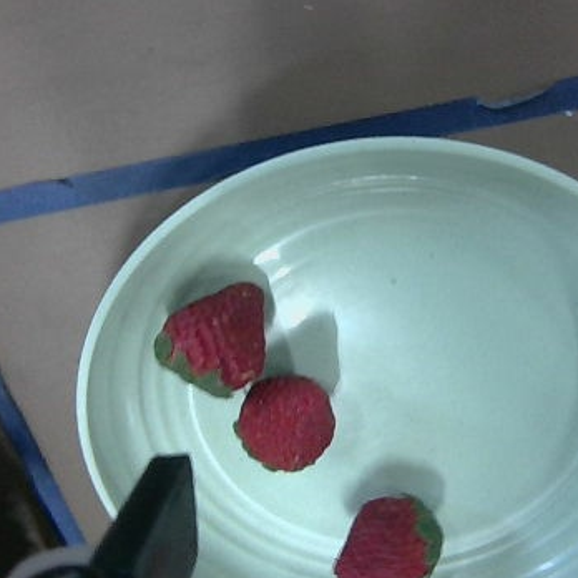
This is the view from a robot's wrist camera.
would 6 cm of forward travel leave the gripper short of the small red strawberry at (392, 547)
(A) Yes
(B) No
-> (A)
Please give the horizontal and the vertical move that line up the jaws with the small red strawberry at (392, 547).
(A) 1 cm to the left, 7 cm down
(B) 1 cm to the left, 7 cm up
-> (A)
